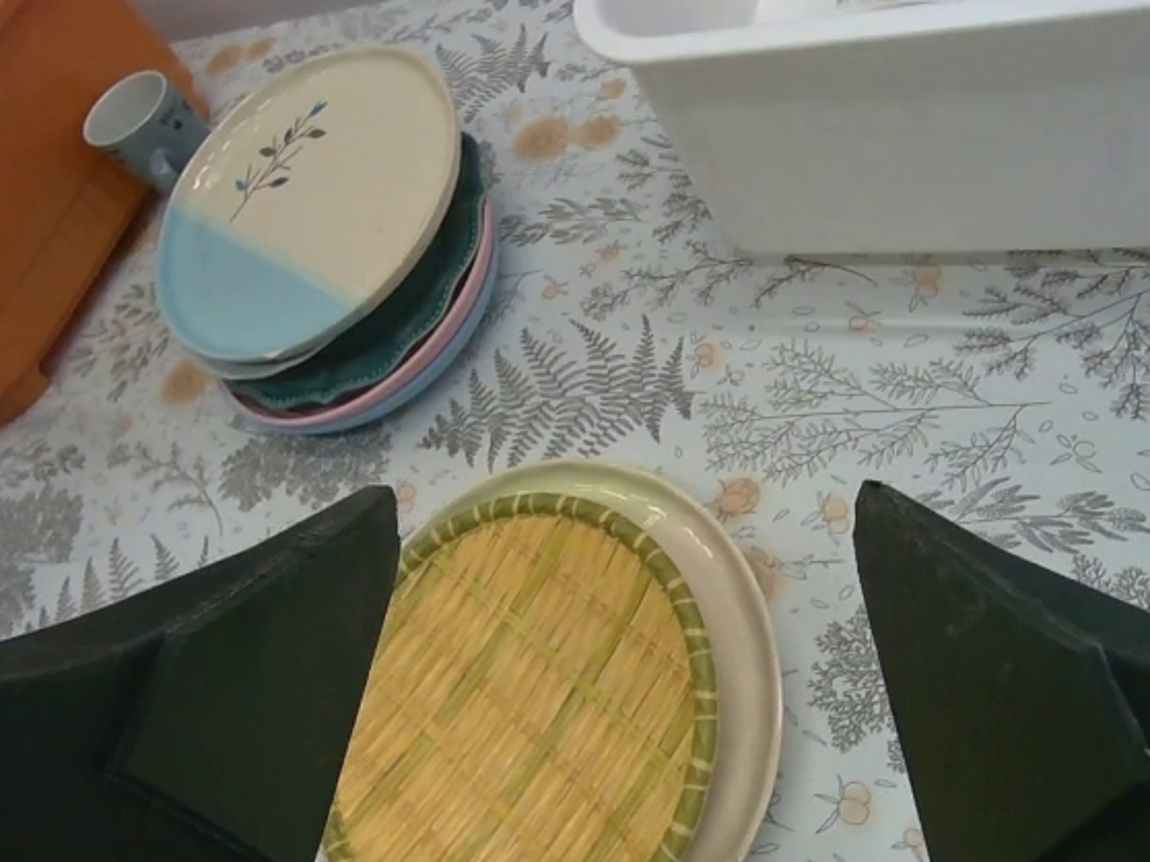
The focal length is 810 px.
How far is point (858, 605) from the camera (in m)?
0.34
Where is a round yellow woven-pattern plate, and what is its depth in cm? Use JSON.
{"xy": [534, 741], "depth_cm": 31.5}
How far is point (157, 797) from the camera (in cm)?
7.4
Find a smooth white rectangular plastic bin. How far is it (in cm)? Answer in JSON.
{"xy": [872, 71], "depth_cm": 27.4}
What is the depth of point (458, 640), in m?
0.35
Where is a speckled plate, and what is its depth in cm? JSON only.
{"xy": [310, 203], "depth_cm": 45.5}
